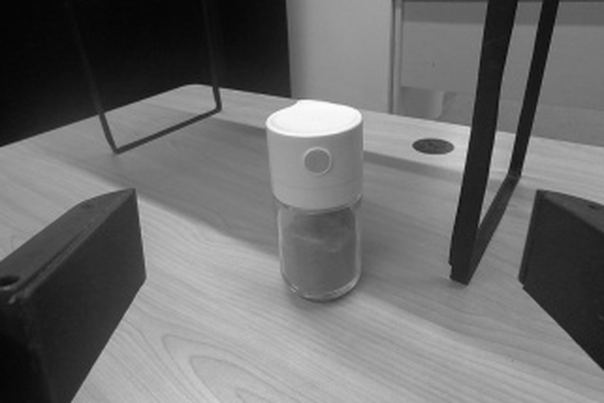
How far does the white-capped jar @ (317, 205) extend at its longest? Roughly 15.8 centimeters at its longest.
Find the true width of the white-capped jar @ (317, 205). About 6.2 centimeters.
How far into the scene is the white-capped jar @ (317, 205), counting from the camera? About 28.8 centimeters.
